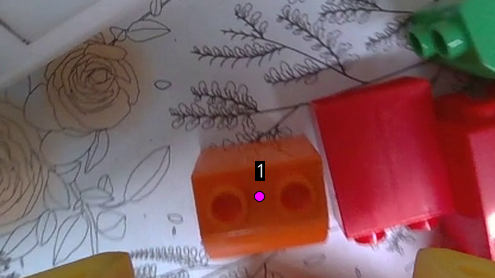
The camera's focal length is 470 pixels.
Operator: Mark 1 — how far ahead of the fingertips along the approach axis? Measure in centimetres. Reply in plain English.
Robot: To be level with mark 1, the gripper must still advance 2 centimeters.
